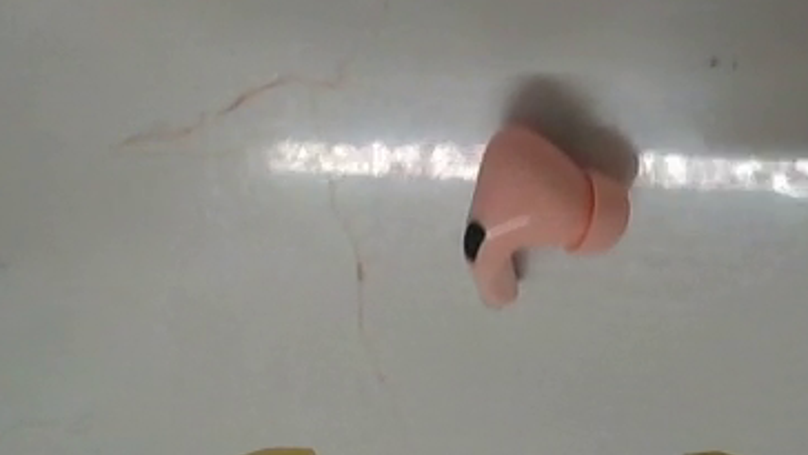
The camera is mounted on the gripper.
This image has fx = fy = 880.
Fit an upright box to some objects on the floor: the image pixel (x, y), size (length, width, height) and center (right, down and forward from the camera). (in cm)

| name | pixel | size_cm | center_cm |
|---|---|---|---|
| pink wireless earbud | [527, 194] | [2.5, 2.1, 1.6] | [1.6, -0.2, 12.1] |

